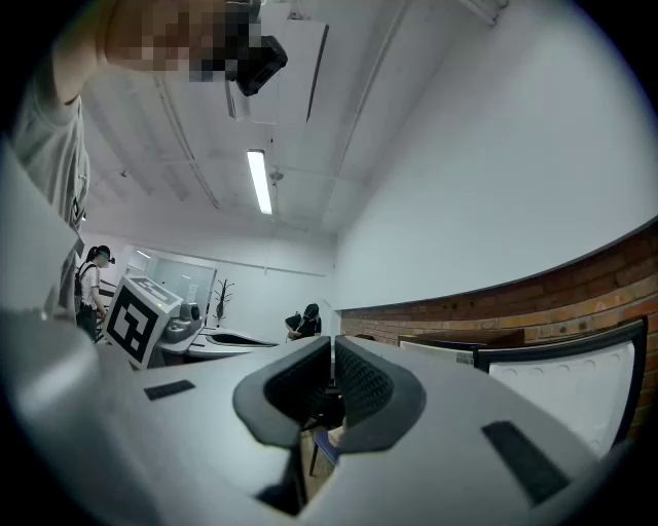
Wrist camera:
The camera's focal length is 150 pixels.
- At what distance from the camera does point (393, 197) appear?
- 1371 mm
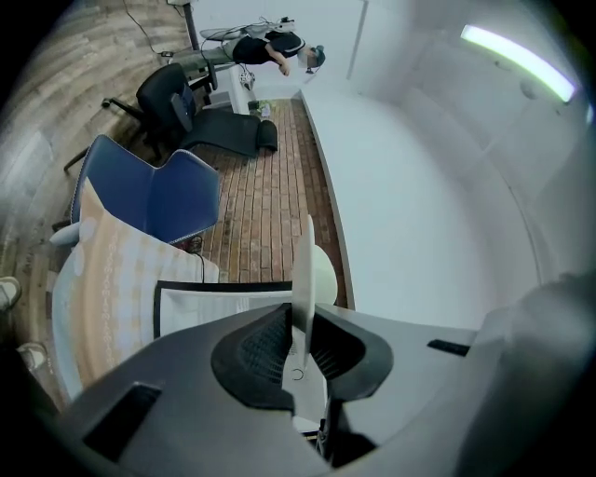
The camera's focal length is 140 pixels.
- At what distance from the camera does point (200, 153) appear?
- 1053 mm
